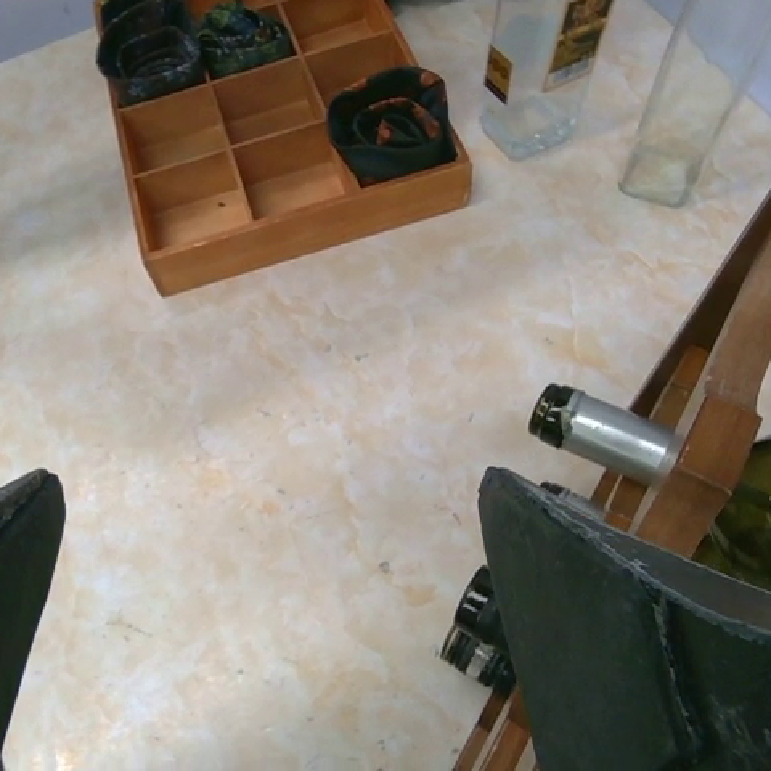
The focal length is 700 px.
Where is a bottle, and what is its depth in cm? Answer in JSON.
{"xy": [546, 36], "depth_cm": 49.1}
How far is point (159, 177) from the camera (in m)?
0.581
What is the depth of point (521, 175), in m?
0.570
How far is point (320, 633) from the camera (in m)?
0.431
